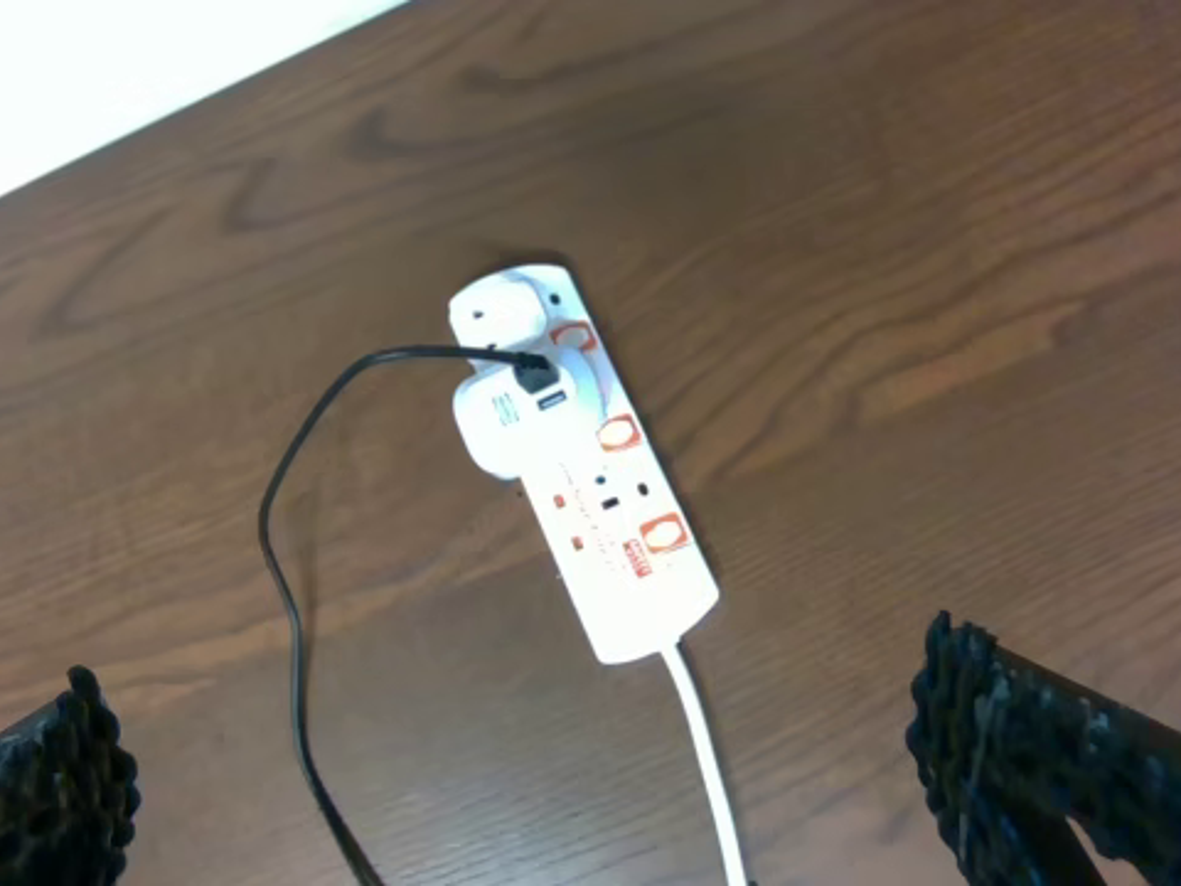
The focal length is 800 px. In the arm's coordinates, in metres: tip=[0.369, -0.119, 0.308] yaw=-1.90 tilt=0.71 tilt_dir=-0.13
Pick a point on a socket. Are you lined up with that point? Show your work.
Socket: pixel (589, 481)
Spot straight below the gripper: (602, 672)
Error right in the image ≈ -0.003 m
Error up in the image ≈ 0.091 m
Image right, in the arm's axes = (cos(yaw), sin(yaw)) = (cos(-1.90), sin(-1.90)) = (-0.323, -0.946)
Image up, in the arm's axes = (-sin(yaw), cos(yaw)) = (0.946, -0.323)
Move = error right · image right + error up · image up = -0.003 · (-0.323, -0.946) + 0.091 · (0.946, -0.323) = (0.087, -0.027) m
Target = tip + move = (0.369, -0.119) + (0.087, -0.027) = (0.456, -0.146) m
Distance to move = √(0.087² + (-0.027)²) = 0.091 m
Lined up (within 0.02 m)? 0.091 ≥ 0.02, so no
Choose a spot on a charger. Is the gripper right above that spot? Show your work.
Charger: pixel (284, 579)
Spot straight below the gripper: (602, 672)
Error right in the image ≈ -0.172 m
Error up in the image ≈ 0.047 m
Image right, in the arm's axes = (cos(yaw), sin(yaw)) = (cos(-1.90), sin(-1.90)) = (-0.323, -0.946)
Image up, in the arm's axes = (-sin(yaw), cos(yaw)) = (0.946, -0.323)
Move = error right · image right + error up · image up = -0.172 · (-0.323, -0.946) + 0.047 · (0.946, -0.323) = (0.100, 0.148) m
Target = tip + move = (0.369, -0.119) + (0.100, 0.148) = (0.469, 0.029) m
Distance to move = √(0.100² + 0.148²) = 0.179 m
Lined up (within 0.02 m)? 0.179 ≥ 0.02, so no
